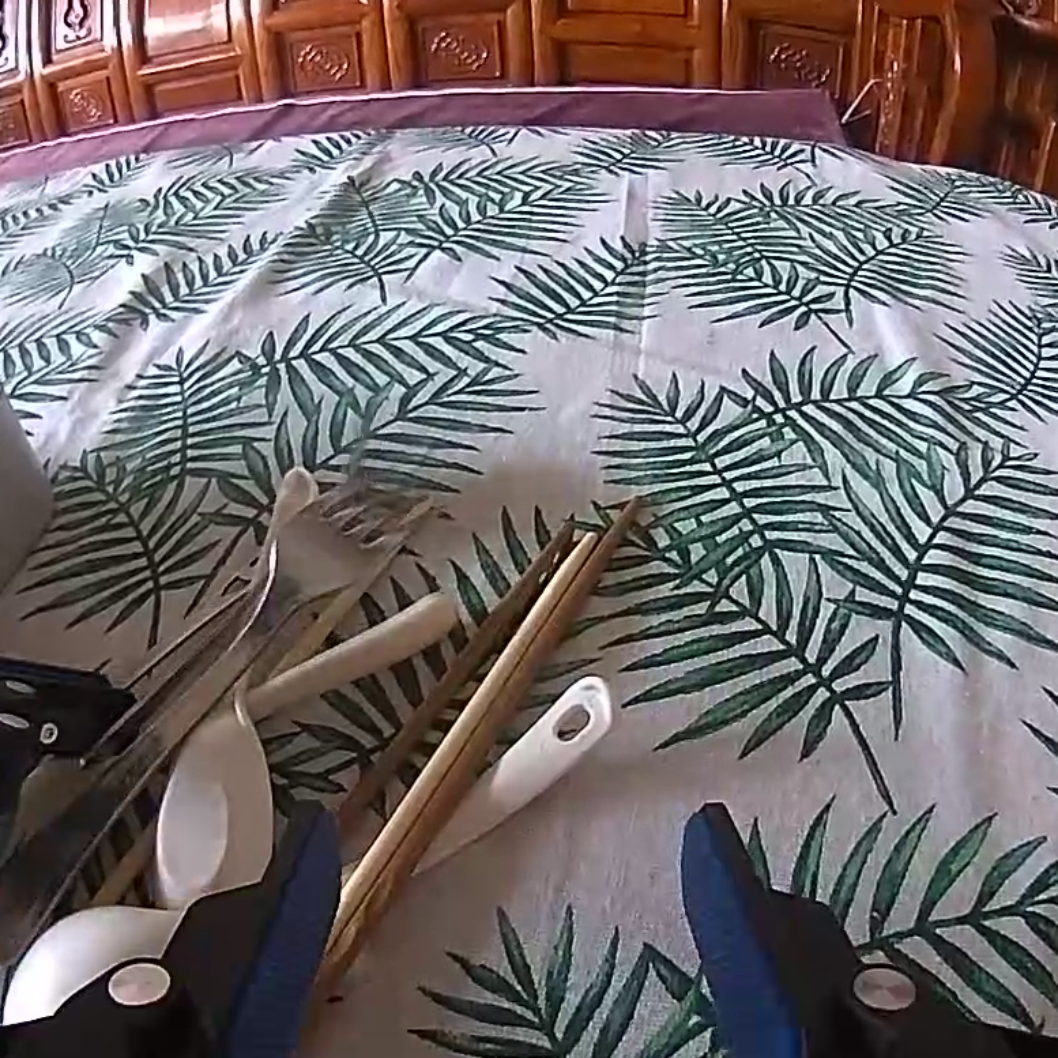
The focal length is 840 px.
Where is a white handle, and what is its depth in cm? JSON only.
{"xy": [565, 734], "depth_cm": 19.7}
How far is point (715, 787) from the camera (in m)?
0.193
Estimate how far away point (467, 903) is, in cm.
17.8
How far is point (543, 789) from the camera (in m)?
0.196
